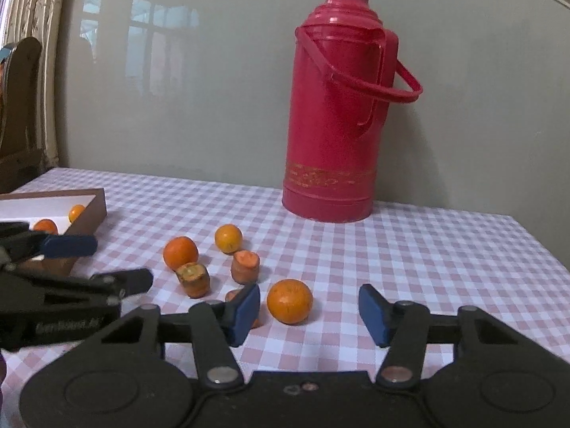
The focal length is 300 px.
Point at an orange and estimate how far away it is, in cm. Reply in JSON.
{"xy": [290, 300], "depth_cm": 23.8}
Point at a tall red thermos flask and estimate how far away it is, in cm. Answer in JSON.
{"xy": [348, 65], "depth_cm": 36.2}
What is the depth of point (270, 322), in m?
0.25
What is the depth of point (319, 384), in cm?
5.5
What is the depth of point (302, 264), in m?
0.34
